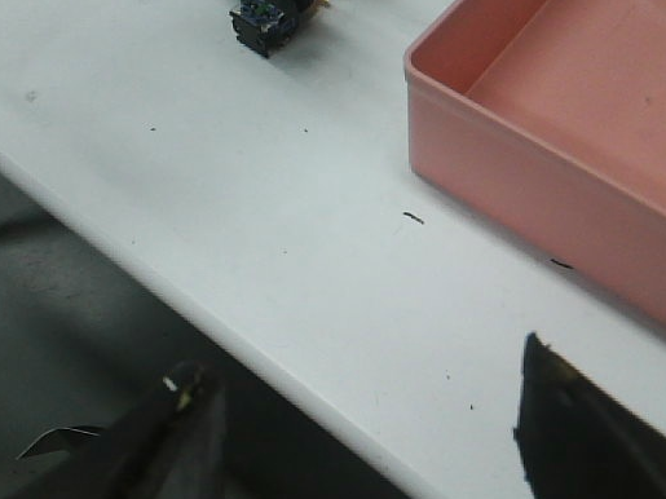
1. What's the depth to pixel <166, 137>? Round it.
45 cm.
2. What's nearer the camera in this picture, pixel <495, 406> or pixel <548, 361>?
Pixel <548, 361>.
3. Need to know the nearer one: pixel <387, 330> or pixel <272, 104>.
Pixel <387, 330>.
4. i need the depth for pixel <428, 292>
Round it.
39 cm.
